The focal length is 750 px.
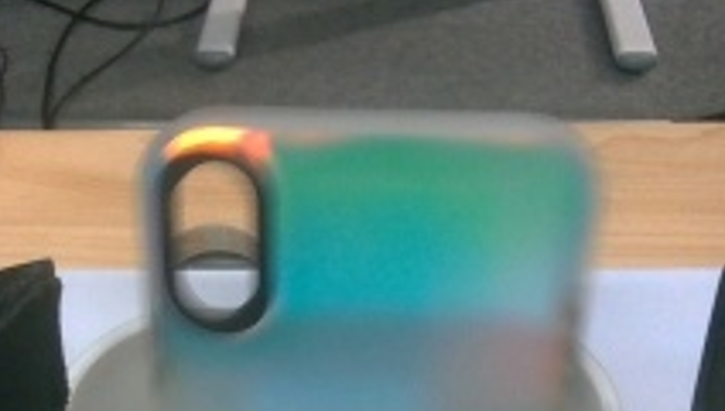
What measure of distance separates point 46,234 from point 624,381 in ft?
0.750

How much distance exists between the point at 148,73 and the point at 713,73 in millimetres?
1022

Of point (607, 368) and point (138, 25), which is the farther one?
point (138, 25)

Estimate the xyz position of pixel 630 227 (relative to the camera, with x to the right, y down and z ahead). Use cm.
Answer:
(10.6, 0.9, 30.4)

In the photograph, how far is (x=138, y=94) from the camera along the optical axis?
1.349m

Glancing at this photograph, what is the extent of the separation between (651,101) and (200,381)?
1.340 m

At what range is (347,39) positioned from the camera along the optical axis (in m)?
1.453

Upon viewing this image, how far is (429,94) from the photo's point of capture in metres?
1.354

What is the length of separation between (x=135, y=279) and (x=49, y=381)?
185 mm

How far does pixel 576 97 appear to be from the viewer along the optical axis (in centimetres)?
134.9

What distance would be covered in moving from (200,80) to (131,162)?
108.5cm

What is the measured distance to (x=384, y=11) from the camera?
59.50 inches

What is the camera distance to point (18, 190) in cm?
31.9

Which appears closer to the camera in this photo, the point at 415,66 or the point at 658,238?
the point at 658,238

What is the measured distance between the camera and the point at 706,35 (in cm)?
145.9

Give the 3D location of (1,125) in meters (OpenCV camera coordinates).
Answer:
(-0.649, -0.145, 1.297)

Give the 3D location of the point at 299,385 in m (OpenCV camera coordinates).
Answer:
(-0.011, 0.032, 0.129)

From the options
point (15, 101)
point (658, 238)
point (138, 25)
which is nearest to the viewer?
point (658, 238)

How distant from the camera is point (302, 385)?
129mm

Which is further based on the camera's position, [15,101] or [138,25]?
[138,25]

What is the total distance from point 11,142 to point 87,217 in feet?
0.218

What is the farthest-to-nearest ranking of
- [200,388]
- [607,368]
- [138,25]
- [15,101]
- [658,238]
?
[138,25] > [15,101] > [658,238] > [607,368] > [200,388]

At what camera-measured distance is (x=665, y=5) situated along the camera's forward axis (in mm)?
1523
